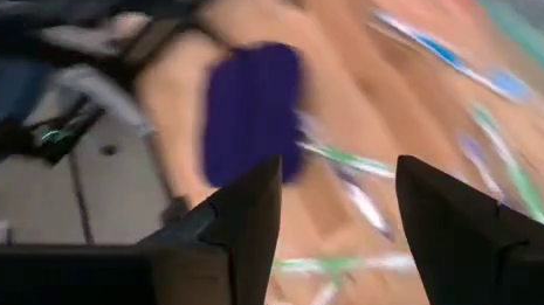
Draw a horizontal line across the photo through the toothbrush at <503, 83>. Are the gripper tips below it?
yes
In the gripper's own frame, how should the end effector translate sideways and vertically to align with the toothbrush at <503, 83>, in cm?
18.2 cm right / 5.4 cm down
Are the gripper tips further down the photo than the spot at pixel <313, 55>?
yes
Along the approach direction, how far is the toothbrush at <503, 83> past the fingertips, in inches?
10.0 in
